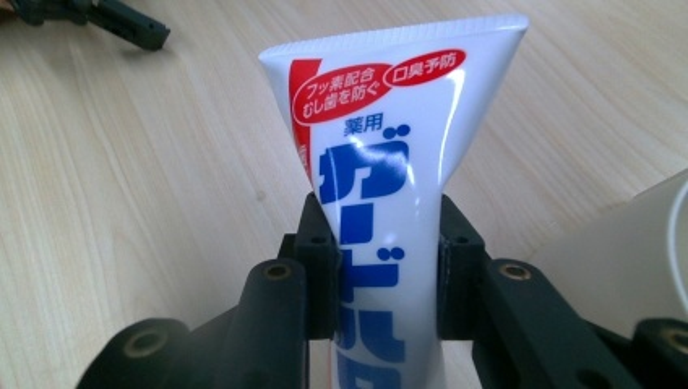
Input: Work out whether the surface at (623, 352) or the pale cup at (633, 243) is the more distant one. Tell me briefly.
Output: The pale cup at (633, 243) is the farther one.
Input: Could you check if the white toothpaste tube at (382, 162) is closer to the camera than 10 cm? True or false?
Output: True.
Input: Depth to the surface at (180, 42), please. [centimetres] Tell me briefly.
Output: Approximately 25.2 cm.
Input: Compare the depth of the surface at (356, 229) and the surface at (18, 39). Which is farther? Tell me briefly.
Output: the surface at (18, 39)
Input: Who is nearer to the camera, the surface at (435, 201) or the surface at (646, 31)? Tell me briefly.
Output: I'd say the surface at (435, 201).
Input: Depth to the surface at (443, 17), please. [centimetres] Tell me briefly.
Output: Its depth is about 24.9 cm.
